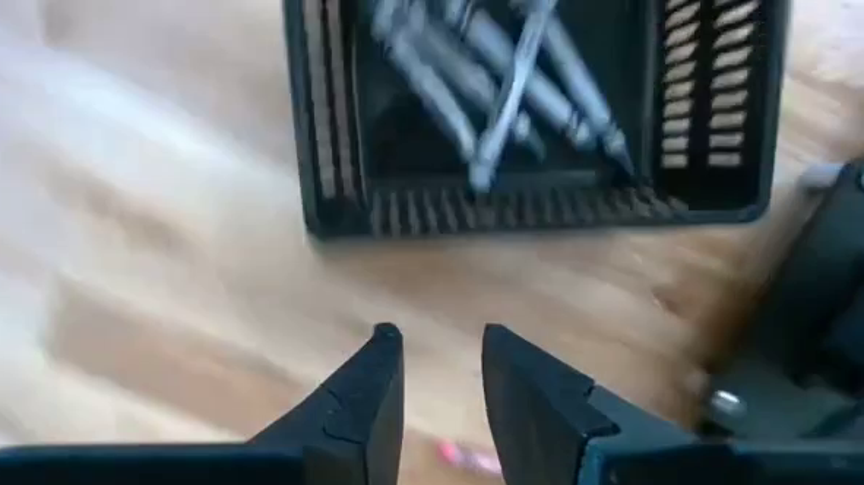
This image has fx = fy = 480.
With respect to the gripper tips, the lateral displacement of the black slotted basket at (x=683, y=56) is 0.10 meters right.
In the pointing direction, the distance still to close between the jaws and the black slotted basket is 0.10 meters.
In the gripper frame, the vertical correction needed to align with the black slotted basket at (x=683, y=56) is 0.07 meters up.
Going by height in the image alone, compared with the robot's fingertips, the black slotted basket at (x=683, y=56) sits higher.
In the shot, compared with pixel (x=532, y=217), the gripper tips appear lower.
